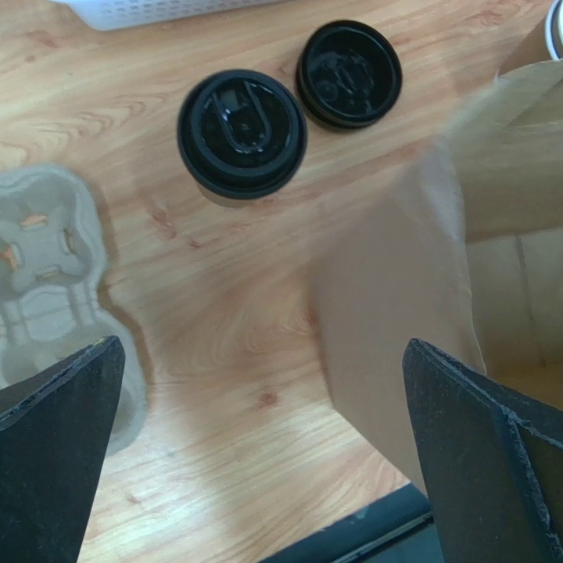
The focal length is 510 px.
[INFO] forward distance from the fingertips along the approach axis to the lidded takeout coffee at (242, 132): 209 millimetres
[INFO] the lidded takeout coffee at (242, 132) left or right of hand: Left
